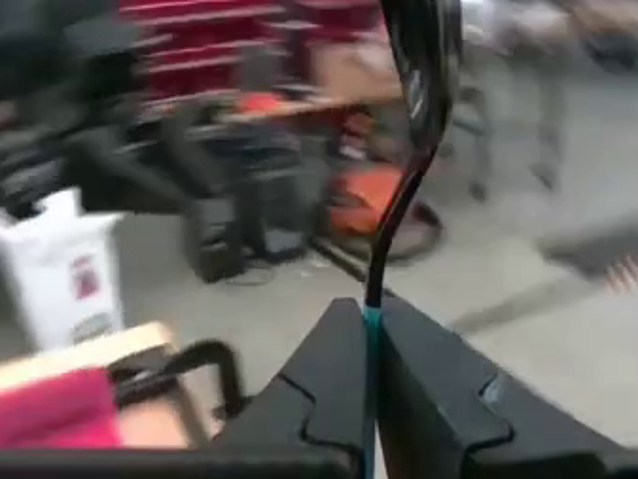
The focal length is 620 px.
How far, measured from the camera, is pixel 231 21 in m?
3.84

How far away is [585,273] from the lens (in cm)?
263.9

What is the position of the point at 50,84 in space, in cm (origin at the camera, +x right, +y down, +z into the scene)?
(-19.2, -11.1, 42.2)

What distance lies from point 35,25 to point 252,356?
199.4 centimetres

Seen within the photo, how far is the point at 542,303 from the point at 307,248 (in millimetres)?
1199

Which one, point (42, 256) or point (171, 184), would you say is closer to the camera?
point (171, 184)

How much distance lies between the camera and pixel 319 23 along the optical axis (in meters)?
4.04

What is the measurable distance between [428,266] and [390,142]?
719 mm

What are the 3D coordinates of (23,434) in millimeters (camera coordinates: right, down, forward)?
(-310, 204, 633)

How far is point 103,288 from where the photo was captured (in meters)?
2.33

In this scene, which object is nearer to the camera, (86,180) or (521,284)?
(86,180)

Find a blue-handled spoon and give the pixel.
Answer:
(413, 84)

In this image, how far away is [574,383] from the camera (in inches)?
77.92

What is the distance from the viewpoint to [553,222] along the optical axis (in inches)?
125.11

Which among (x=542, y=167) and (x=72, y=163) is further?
(x=542, y=167)

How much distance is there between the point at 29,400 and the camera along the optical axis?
0.64 metres

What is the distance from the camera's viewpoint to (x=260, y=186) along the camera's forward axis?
2909 millimetres

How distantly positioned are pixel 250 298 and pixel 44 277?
926 millimetres
